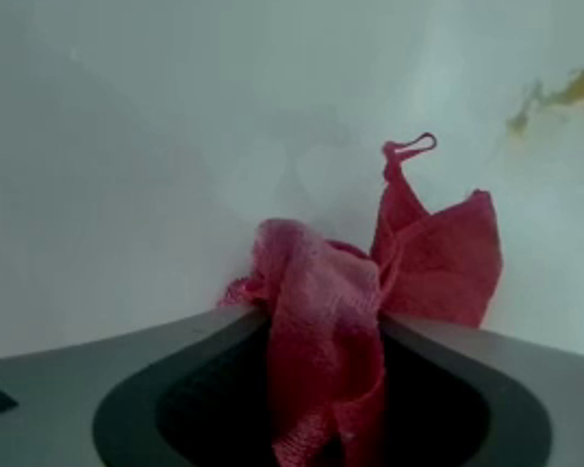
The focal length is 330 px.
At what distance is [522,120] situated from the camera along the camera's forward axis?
17.3 cm

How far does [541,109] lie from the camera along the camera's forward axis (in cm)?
16.9

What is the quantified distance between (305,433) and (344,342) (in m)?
0.032

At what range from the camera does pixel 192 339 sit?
8.2cm

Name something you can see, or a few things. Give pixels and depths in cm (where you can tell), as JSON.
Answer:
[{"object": "red cloth", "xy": [324, 405], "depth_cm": 9.3}, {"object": "small yellowish stain", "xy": [578, 90]}]

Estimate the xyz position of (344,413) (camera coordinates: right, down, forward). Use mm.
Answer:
(13, 52, 91)

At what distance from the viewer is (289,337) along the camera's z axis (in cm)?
9.5

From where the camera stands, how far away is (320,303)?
96mm

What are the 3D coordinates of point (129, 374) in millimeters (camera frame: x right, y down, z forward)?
(-35, 31, 69)

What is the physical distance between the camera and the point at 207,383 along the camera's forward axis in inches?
3.07

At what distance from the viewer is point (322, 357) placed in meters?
0.093

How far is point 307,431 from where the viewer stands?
0.096m
